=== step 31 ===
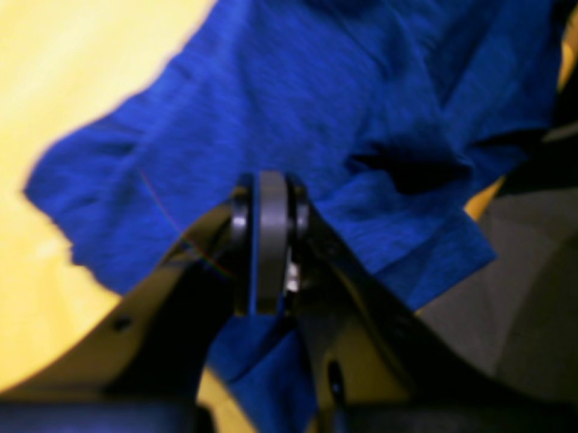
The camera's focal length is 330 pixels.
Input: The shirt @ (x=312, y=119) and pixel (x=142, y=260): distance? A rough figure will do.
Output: 4 inches
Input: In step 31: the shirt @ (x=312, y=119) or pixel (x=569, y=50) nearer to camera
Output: the shirt @ (x=312, y=119)
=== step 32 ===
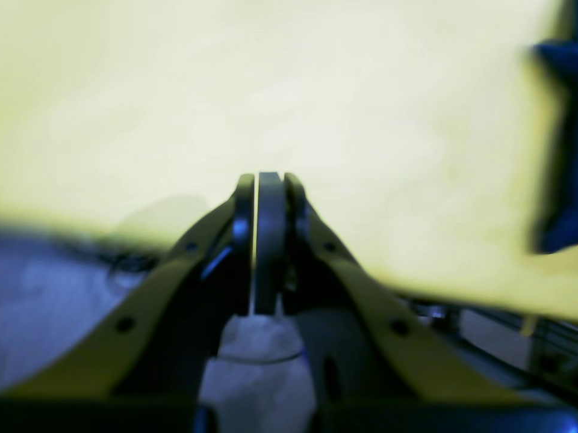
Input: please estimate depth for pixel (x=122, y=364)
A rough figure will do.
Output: 2 inches
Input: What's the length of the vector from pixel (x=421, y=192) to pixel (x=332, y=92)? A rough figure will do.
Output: 3 inches
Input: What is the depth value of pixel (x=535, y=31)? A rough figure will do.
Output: 9 inches
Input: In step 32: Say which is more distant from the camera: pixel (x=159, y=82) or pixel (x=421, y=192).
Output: pixel (x=421, y=192)
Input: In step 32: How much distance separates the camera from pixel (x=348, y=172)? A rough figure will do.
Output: 7 inches
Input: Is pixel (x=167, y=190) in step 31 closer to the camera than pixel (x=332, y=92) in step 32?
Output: yep
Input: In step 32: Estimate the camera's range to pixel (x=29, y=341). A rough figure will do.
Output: 31 inches
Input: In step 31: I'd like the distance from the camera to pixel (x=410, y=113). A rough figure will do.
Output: 6 inches
